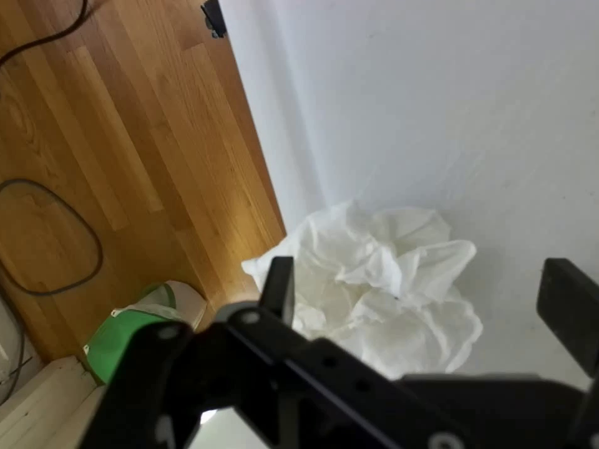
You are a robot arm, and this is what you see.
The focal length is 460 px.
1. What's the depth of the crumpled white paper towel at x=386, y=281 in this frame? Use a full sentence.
The crumpled white paper towel at x=386, y=281 appears at a camera distance of 7.3 in.
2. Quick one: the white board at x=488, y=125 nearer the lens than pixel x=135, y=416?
No.
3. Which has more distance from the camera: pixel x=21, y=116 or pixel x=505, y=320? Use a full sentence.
Checking pixel x=505, y=320 against pixel x=21, y=116, the farther from the camera turns out to be pixel x=21, y=116.
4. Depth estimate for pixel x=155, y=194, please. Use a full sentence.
In camera coordinates, pixel x=155, y=194 has a depth of 52.4 in.
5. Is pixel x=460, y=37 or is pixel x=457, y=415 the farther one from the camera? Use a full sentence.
Given pixel x=460, y=37 and pixel x=457, y=415, the farther one from the lens is pixel x=460, y=37.
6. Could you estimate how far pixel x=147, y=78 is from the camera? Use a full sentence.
From the lens, pixel x=147, y=78 is about 48.1 in away.
